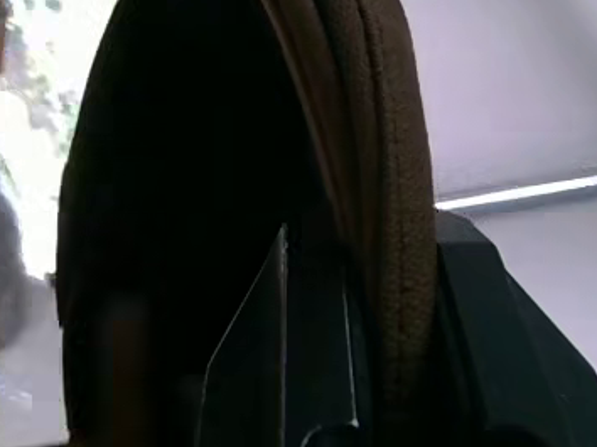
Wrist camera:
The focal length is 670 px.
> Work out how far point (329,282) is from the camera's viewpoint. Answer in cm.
6.9
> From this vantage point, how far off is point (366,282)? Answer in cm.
6.8
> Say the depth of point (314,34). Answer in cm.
7.5
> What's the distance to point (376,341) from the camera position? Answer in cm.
6.5
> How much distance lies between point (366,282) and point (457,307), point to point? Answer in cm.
0.9
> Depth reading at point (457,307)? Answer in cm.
6.6
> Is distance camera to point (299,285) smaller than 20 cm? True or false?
true
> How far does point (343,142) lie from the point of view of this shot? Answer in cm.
7.1
